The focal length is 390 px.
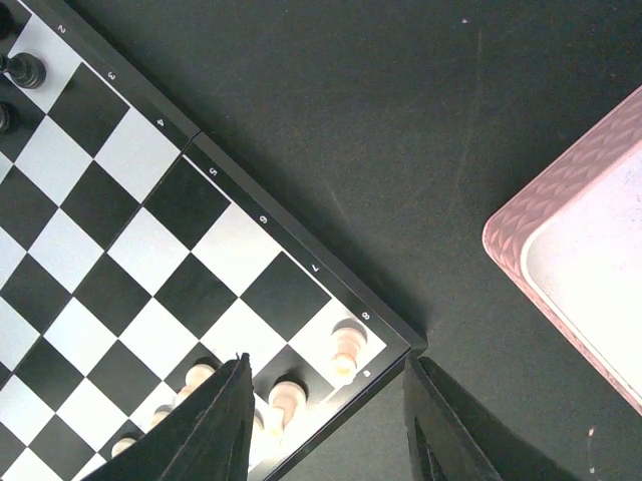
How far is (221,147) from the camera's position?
0.629 ft

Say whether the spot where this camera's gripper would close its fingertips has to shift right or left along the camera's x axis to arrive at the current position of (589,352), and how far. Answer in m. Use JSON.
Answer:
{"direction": "right", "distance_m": 0.096}

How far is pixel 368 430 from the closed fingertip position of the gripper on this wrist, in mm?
129

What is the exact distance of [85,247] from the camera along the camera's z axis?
194 millimetres

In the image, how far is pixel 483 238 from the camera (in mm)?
179

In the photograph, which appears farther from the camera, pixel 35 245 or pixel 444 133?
pixel 35 245

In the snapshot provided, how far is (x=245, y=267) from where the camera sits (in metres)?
0.183

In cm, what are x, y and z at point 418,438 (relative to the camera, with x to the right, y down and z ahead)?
(2.1, 4.2, 8.2)

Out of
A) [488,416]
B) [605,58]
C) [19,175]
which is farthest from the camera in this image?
[19,175]

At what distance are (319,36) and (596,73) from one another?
11.9 cm

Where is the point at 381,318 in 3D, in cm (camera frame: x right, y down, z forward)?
(2.9, 3.4, 17.6)

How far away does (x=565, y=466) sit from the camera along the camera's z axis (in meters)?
0.190

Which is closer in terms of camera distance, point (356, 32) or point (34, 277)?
point (356, 32)

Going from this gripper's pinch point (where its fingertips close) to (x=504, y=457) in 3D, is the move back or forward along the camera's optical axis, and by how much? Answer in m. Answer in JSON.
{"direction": "back", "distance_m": 0.044}

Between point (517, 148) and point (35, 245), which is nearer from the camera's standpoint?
point (517, 148)

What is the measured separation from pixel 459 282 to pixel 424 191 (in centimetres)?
4.6

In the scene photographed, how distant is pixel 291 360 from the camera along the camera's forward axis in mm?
187

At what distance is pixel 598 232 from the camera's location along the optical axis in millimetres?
169

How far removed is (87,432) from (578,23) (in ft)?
1.011

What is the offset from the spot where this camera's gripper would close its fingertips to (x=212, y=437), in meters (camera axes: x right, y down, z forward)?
(-0.020, -0.002, -0.032)

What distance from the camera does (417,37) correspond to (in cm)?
17.0

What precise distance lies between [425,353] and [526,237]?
0.277 ft

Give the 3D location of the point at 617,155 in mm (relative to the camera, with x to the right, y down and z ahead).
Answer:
(97, -28, 125)

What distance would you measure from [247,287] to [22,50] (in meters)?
0.154

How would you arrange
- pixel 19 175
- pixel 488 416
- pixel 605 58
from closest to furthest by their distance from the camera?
pixel 488 416
pixel 605 58
pixel 19 175

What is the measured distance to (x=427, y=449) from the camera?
7.8 centimetres
